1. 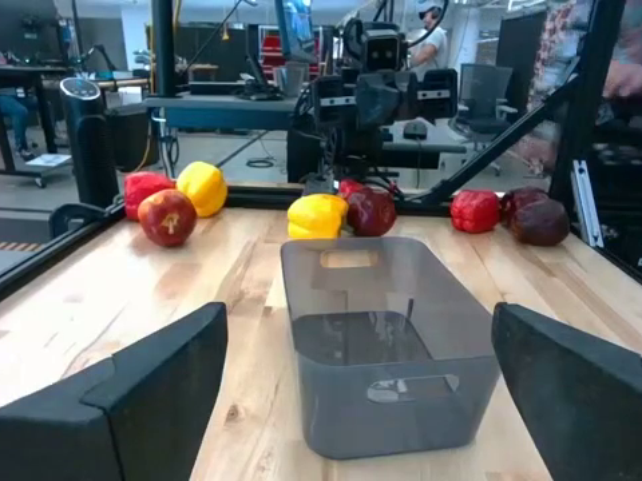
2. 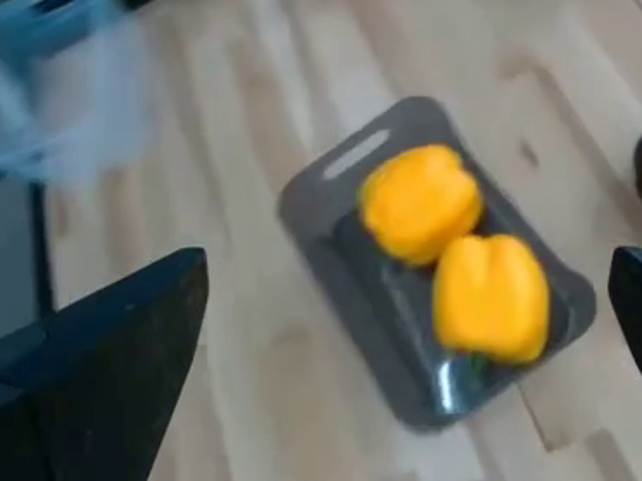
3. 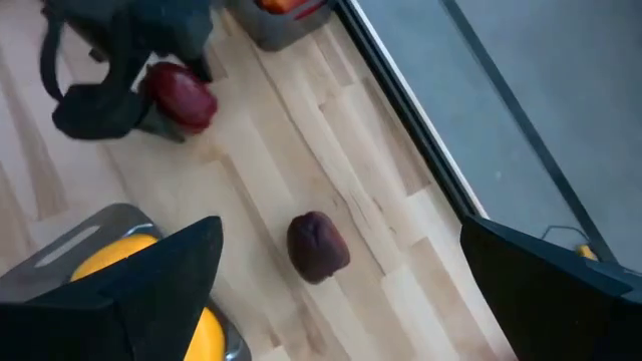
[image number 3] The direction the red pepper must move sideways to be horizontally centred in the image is right.
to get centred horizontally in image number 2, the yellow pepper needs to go left.
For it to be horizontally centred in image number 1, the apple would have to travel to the right.
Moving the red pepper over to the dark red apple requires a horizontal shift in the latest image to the right.
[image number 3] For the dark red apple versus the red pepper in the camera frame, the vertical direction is down.
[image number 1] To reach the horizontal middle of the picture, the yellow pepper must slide right.
